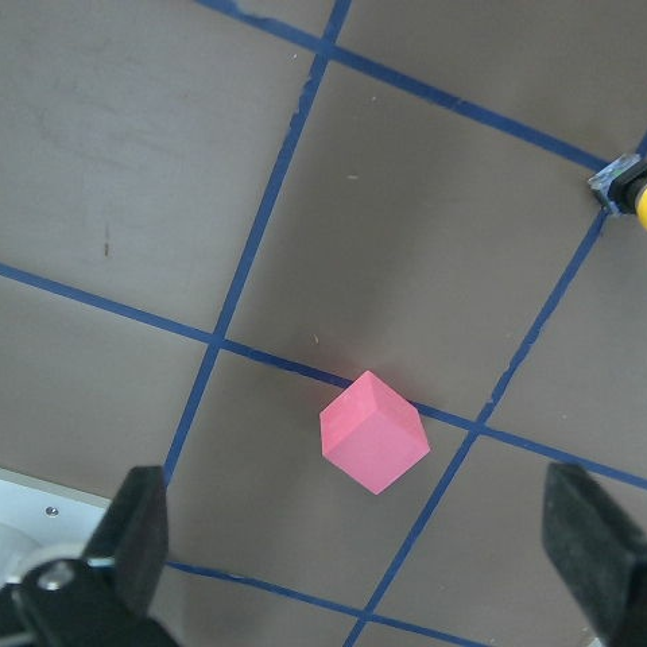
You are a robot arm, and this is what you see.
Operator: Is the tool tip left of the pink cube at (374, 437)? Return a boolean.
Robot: true
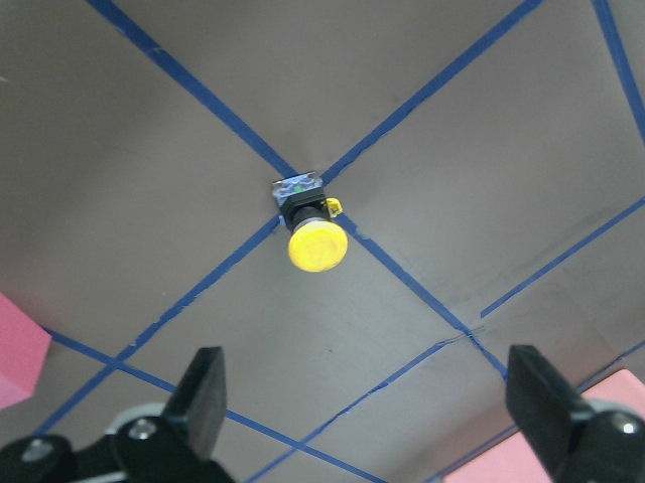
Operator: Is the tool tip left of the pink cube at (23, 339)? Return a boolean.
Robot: false
